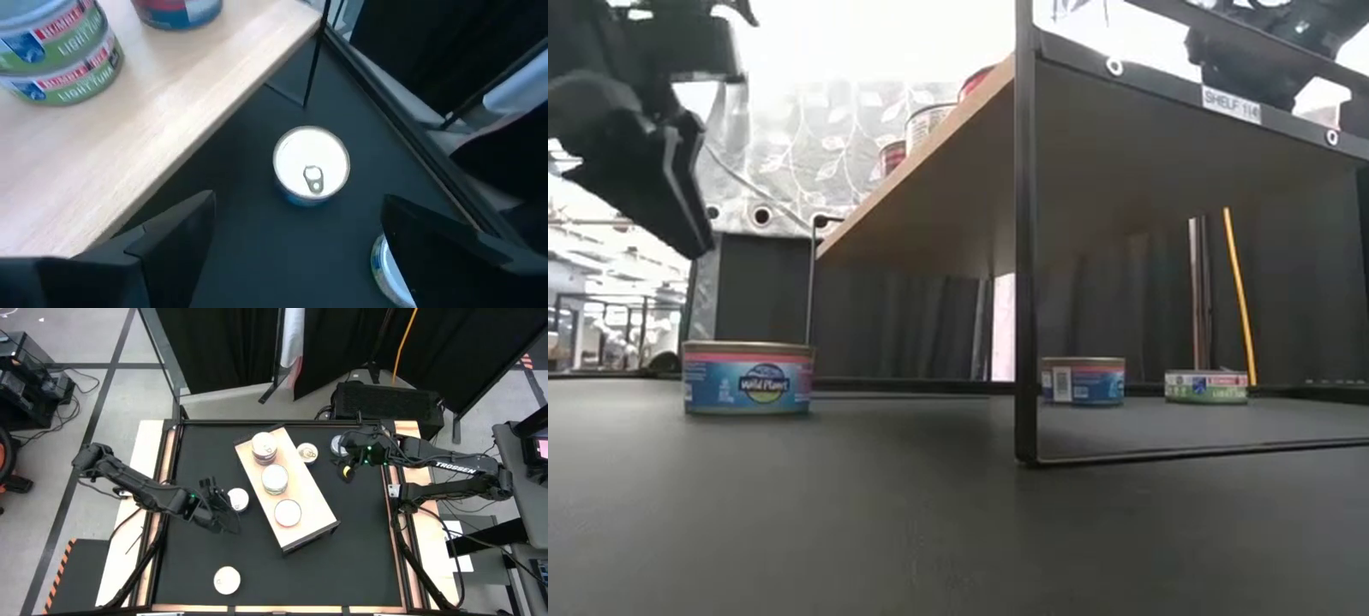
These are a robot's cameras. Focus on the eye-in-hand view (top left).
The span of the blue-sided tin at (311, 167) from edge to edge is 3.4 in.
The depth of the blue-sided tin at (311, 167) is 12.0 in.
